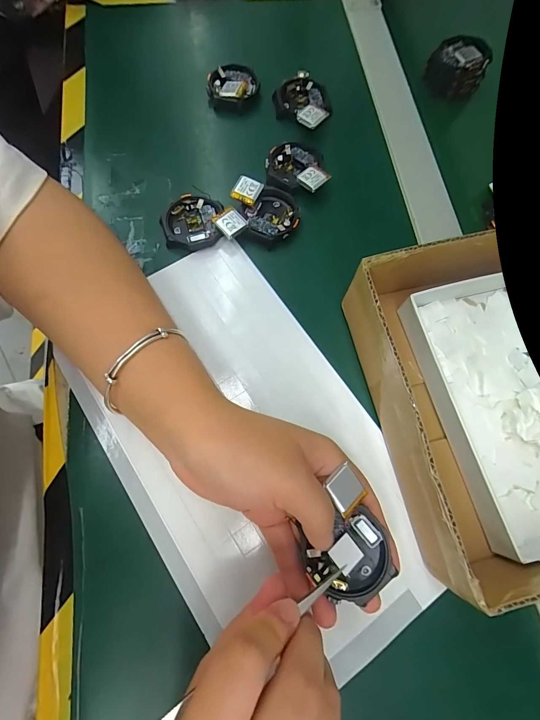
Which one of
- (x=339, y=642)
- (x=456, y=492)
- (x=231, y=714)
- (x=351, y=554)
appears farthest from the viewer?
(x=456, y=492)

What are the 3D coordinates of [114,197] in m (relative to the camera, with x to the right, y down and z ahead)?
(-0.135, -0.141, 0.293)

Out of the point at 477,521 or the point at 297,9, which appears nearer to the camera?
the point at 477,521

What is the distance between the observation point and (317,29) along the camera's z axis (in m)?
0.423

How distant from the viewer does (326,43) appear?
0.441m

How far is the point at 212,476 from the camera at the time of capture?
0.167 meters

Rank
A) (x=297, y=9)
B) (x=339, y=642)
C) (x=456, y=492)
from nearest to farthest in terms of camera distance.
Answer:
1. (x=339, y=642)
2. (x=456, y=492)
3. (x=297, y=9)

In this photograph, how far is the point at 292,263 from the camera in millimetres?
291

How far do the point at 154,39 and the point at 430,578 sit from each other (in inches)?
22.79

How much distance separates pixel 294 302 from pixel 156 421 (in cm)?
15.3

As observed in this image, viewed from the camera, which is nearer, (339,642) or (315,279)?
(339,642)

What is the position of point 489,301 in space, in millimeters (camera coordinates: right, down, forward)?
(172, -46, 265)

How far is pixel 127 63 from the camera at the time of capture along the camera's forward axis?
382mm

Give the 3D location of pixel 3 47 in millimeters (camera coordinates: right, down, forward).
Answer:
(-355, -415, 449)

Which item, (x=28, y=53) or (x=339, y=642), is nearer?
(x=339, y=642)

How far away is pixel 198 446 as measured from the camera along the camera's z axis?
0.171 meters

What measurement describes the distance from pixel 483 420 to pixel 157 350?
8.70 inches

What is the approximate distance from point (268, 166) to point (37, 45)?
1.299ft

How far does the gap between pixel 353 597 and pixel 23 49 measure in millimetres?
699

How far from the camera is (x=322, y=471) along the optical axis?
0.190 metres

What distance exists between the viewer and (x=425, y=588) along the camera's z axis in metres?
0.217

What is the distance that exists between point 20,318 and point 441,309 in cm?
105.6

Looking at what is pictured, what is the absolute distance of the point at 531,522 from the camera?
21.5 cm
